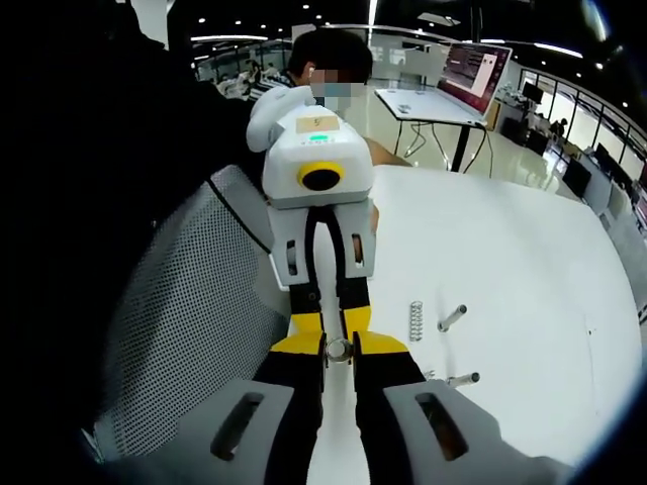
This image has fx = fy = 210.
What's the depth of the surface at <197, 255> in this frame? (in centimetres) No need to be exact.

Roughly 19cm.

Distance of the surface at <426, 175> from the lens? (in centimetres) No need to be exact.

Roughly 49cm.

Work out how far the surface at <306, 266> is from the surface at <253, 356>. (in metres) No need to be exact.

Roughly 0.16m.

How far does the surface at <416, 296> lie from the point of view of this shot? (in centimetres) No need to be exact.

Roughly 28cm.

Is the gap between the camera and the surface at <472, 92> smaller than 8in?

No.

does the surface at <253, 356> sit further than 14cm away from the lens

Yes.

